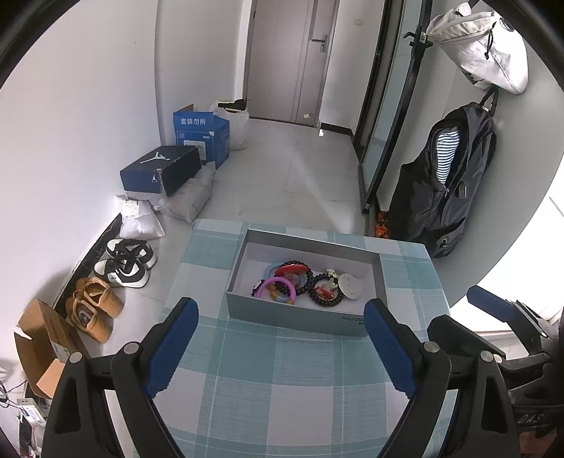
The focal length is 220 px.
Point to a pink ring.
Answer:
(277,285)

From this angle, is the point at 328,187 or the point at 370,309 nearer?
the point at 370,309

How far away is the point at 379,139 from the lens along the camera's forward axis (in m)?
1.139

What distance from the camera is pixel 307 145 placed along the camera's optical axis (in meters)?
1.798

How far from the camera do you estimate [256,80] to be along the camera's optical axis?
2.003 metres

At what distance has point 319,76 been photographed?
6.153 feet

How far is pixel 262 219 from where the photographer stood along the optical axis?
104.3 centimetres

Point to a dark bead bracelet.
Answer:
[325,302]

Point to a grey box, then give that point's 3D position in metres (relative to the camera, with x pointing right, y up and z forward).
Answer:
[295,318], at (0.015, -0.098, 0.230)

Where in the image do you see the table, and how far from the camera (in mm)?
[280, 387], 199 mm

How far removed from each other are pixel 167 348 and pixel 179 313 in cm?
2.0

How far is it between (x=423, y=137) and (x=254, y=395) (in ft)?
3.122

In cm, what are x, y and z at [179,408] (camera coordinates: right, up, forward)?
(-10.9, -18.8, 16.0)

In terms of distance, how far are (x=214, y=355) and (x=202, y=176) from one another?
3.219 ft

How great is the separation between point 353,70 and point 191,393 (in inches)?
98.93

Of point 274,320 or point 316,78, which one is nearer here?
point 274,320

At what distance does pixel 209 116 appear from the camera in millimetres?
1085

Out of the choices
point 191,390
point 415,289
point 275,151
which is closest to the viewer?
point 191,390

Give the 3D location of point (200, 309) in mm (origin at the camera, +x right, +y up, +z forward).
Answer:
(-103, -100, 253)

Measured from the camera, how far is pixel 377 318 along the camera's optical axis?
90mm

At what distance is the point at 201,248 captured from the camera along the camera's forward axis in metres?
0.323
